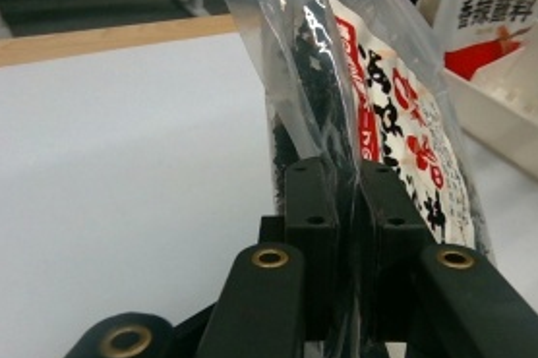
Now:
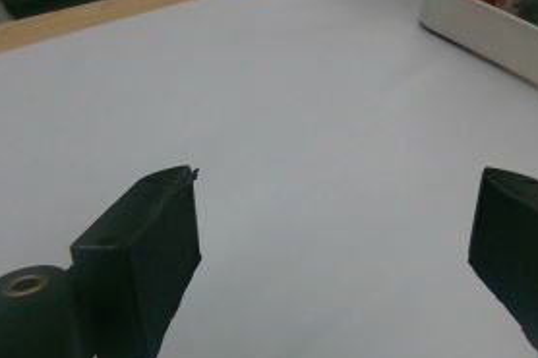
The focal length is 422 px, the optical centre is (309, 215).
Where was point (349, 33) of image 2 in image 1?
hidden
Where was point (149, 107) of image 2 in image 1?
[138, 132]
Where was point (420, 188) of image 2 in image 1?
hidden
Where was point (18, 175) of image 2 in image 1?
[5, 183]
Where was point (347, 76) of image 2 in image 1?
hidden
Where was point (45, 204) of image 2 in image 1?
[28, 213]
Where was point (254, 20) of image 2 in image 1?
[244, 62]
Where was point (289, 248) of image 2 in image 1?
hidden
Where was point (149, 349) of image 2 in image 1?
on the gripper
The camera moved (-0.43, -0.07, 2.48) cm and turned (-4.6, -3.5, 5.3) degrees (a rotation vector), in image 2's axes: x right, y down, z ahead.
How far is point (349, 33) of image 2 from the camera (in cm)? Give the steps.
Match in image 1: hidden, so can't triangulate
Estimated depth ≈ 40.9 cm
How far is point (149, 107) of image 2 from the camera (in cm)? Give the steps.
Match in image 1: (138, 132)
Lens distortion: small
With the camera's turn undone = (138, 132) rotated by (4.6, 3.5, -5.3) degrees = (156, 114)
Disparity in x = 156 - 149 = 7 px, too small to triangulate
Estimated depth ≈ 30.9 cm
